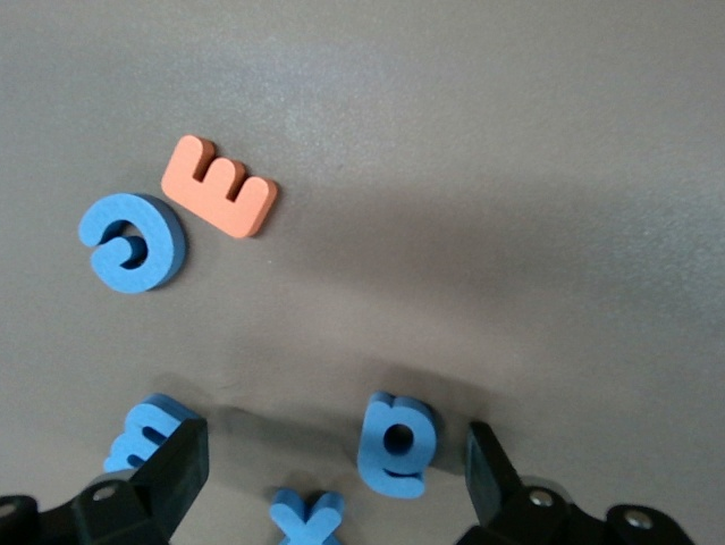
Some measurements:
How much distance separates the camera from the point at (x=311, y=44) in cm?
Measured from the camera, the point at (x=311, y=44) is 12.7 cm away.
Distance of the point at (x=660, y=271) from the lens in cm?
The estimated depth of the point at (x=660, y=271) from the camera is 12.5 cm.
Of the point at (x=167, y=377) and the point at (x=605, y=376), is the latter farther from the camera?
no
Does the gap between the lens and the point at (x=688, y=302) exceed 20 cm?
no
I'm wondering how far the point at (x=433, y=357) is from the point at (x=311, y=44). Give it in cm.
The distance of the point at (x=311, y=44) from the point at (x=433, y=357) is about 10.1 cm.
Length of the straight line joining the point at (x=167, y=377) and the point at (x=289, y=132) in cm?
Straight-line distance, the point at (x=167, y=377) to the point at (x=289, y=132): 9.6 cm.
